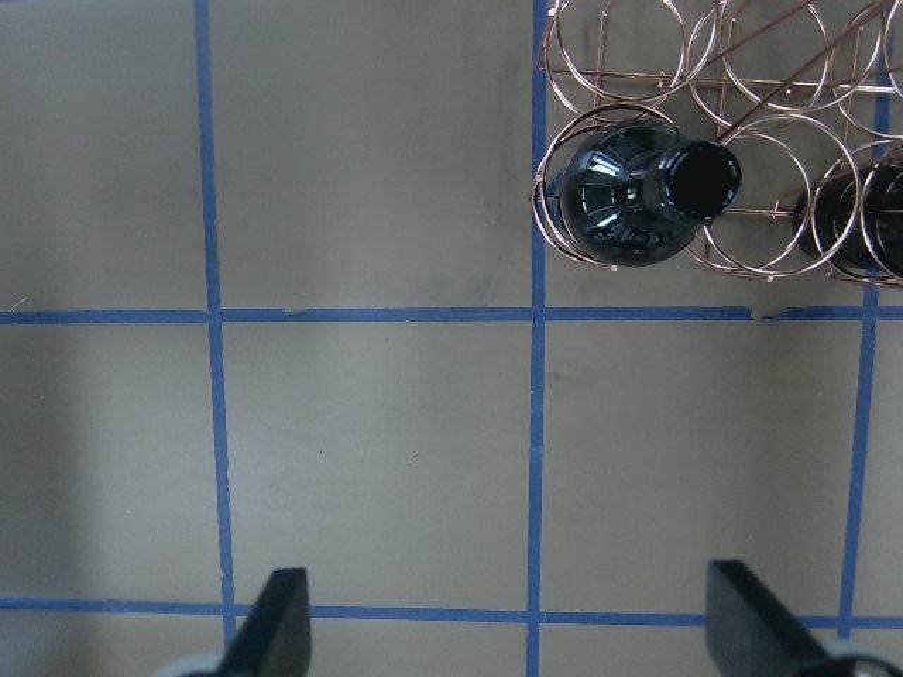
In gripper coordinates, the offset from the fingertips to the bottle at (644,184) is 2.5 in to the right, 4.2 in up and 4.4 in forward.
